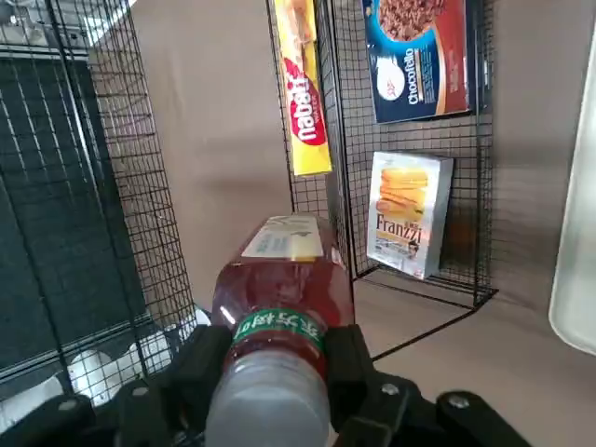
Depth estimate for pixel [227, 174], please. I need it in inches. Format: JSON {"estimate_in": 34.5}
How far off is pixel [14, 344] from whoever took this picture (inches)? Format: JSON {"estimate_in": 52.9}
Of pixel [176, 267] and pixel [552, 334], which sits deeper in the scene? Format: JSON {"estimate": "pixel [176, 267]"}
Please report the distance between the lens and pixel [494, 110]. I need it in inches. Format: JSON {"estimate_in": 16.1}
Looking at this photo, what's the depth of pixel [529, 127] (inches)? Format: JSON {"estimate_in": 15.3}
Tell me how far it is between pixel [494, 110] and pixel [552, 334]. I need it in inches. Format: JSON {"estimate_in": 10.7}
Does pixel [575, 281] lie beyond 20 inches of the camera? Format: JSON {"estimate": false}
